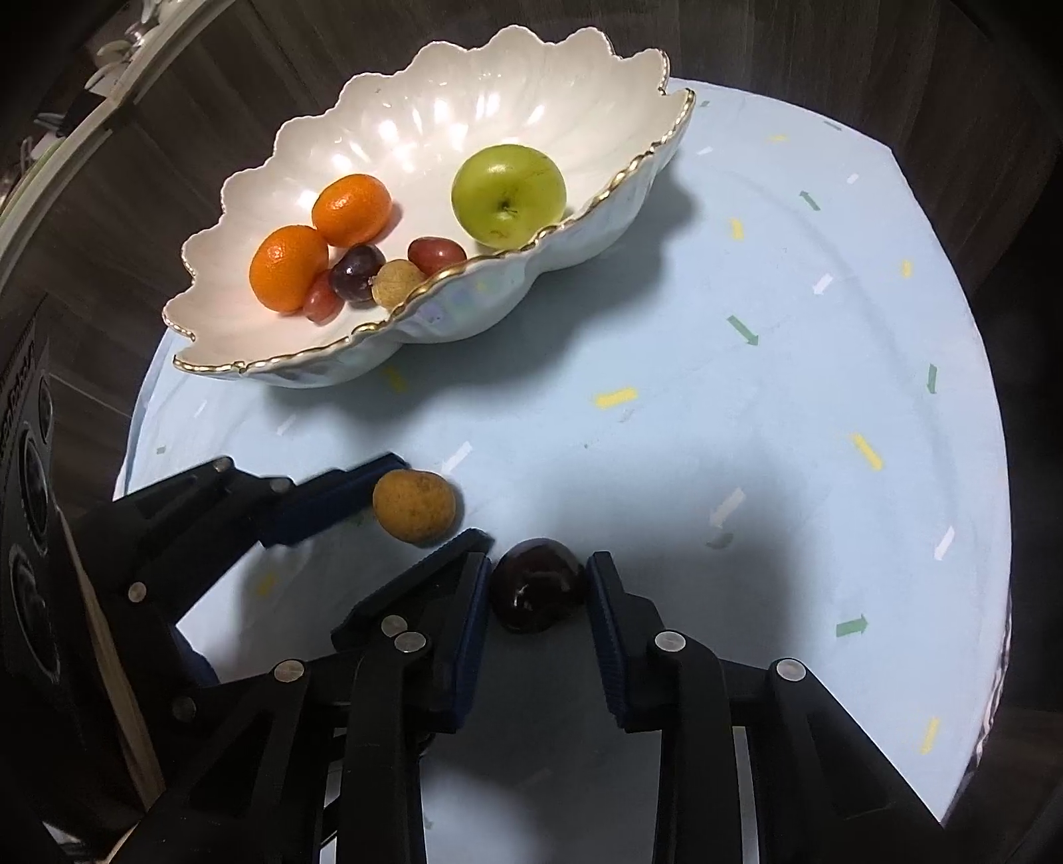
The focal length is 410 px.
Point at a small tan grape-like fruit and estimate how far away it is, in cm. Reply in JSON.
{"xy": [415, 505], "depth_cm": 12.5}
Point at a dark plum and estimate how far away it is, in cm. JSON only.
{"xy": [537, 586], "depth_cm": 10.9}
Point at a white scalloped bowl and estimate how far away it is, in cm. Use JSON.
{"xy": [599, 112], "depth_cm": 16.2}
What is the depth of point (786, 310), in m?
0.137
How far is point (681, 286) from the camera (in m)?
0.151
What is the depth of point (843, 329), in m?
0.128
